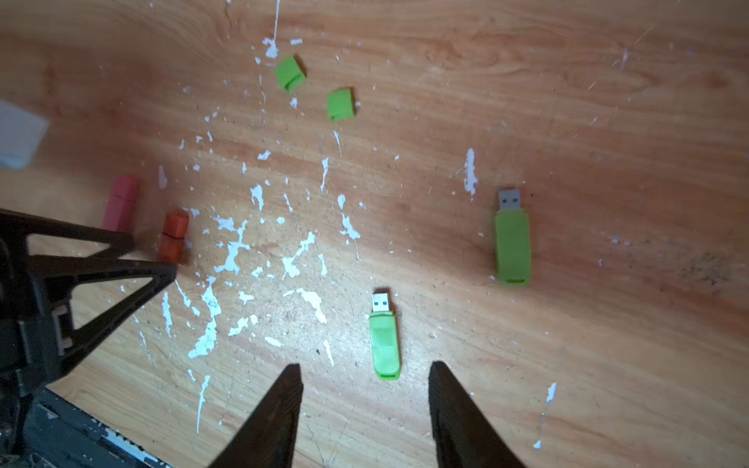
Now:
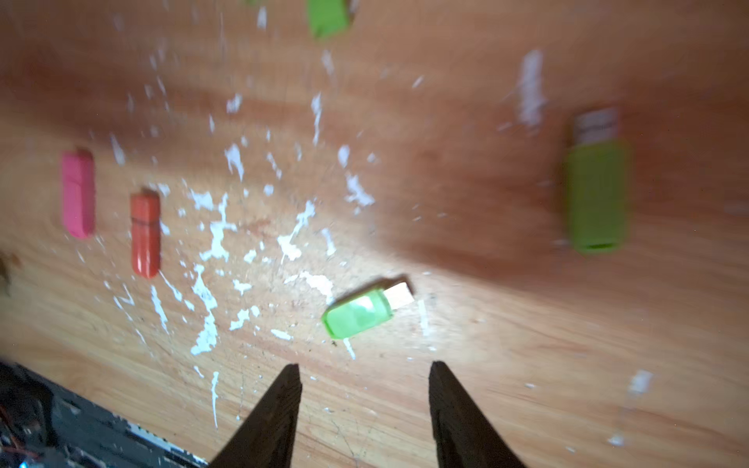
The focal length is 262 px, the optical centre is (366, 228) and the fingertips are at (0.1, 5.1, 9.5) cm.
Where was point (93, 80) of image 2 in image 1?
[155, 126]
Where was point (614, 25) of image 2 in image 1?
[520, 139]
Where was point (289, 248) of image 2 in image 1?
[290, 267]
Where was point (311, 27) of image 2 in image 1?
[328, 112]
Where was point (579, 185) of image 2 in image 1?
[500, 237]
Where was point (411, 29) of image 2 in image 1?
[395, 124]
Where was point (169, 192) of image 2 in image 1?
[198, 214]
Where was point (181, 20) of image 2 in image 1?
[234, 95]
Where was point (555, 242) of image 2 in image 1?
[487, 277]
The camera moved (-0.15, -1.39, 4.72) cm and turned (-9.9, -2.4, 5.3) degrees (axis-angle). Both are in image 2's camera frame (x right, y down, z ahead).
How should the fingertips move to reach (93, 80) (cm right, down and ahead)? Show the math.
Same point in image 1: (155, 126)
Lens distortion: small
Corrected for the turn = (155, 126) rotated by (9.9, 2.4, -5.3) degrees = (146, 96)
Parallax in x = 146 - 93 = 53 px
Pixels from centre = 146 - 366 = -220 px
Depth = (focal length × move right - pixels from centre × move ahead) / parallax = (262 × (-0.15) - (-220) × 4.72) / 53 = (-39.3 - (-1038.4)) / 53 = 999.1 / 53 = 18.9 cm
Right of the camera ≈ -19.8 cm
Down from the camera ≈ -10.0 cm
Offset = (right, down, depth) - fingertips = (-19.8, -10.0, 18.9) - (0.1, 5.1, 9.5) = (-19.9, -15.1, 9.4) cm
Is that point where the fingertips would close? no
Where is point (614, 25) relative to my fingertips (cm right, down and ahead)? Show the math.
Same point in image 1: (520, 139)
Lens distortion: small
Corrected for the turn = (520, 139) rotated by (9.9, 2.4, -5.3) degrees = (537, 65)
Parallax in x = 537 - 614 = -77 px
Pixels from centre = 537 - 366 = 171 px
Depth = (focal length × move right - pixels from centre × move ahead) / parallax = (262 × (-0.15) - 171 × 4.72) / (-77) = (-39.3 - 807.12) / (-77) = -846.42 / (-77) = 11.0 cm
Right of the camera ≈ 10.4 cm
Down from the camera ≈ -8.0 cm
Offset = (right, down, depth) - fingertips = (10.4, -8.0, 11.0) - (0.1, 5.1, 9.5) = (10.3, -13.1, 1.5) cm
Is that point where the fingertips would close? no
